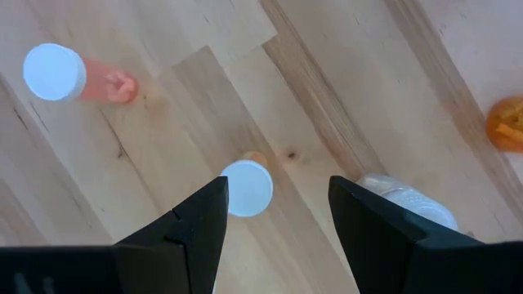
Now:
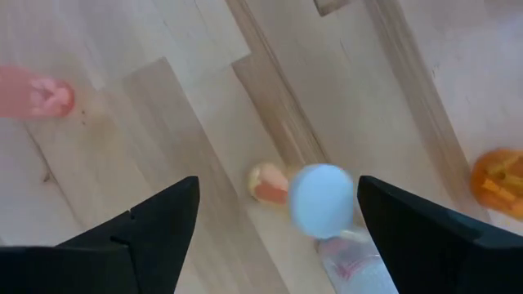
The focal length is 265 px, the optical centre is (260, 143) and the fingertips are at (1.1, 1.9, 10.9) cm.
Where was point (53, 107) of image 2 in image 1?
[124, 93]
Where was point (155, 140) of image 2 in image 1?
[205, 117]
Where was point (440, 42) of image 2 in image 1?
[446, 4]
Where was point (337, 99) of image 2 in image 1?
[356, 67]
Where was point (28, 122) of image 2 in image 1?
[102, 108]
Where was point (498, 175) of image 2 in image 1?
[511, 118]
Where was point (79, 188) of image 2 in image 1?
[146, 160]
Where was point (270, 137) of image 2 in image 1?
[301, 106]
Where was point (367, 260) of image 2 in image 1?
[400, 190]
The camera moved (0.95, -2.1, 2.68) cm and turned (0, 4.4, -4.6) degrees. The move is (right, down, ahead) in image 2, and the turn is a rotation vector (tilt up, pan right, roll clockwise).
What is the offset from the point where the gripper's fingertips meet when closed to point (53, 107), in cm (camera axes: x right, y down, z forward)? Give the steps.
Match in image 1: (124, 93)
Lens distortion: small
Without the rotation = (124, 93) rotated by (0, -4.4, 4.6) degrees = (102, 79)
Disparity in x = 102 - 53 = 49 px
Pixels from centre = 102 - 260 = -158 px
Depth = (focal length × move right - pixels from centre × move ahead) / disparity = (265 × 0.95 - (-158) × 2.68) / 49 = (251.75 - (-423.44)) / 49 = 675.19 / 49 = 13.8 cm
Right of the camera = (x - centre x) × depth / focal length = (53 - 260) × 13.8 / 265 = -10.8 cm
Down from the camera = (y - centre y) × depth / focal length = (107 - 143) × 13.8 / 265 = -1.9 cm
Offset = (right, down, depth) - fingertips = (-10.8, -1.9, 13.8) - (1.1, 1.9, 10.9) = (-11.9, -3.8, 2.9) cm
Would the fingertips close on that exact spot? no
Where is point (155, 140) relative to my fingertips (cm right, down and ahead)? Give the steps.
Match in image 1: (205, 117)
Lens distortion: small
Without the rotation = (205, 117) rotated by (0, -4.4, 4.6) degrees = (186, 111)
Disparity in x = 186 - 155 = 31 px
Pixels from centre = 186 - 260 = -74 px
Depth = (focal length × move right - pixels from centre × move ahead) / disparity = (265 × 0.95 - (-74) × 2.68) / 31 = (251.75 - (-198.32)) / 31 = 450.07 / 31 = 14.5 cm
Right of the camera = (x - centre x) × depth / focal length = (155 - 260) × 14.5 / 265 = -5.7 cm
Down from the camera = (y - centre y) × depth / focal length = (140 - 143) × 14.5 / 265 = -0.2 cm
Offset = (right, down, depth) - fingertips = (-5.7, -0.2, 14.5) - (1.1, 1.9, 10.9) = (-6.8, -2.1, 3.6) cm
Would the fingertips close on that exact spot? no
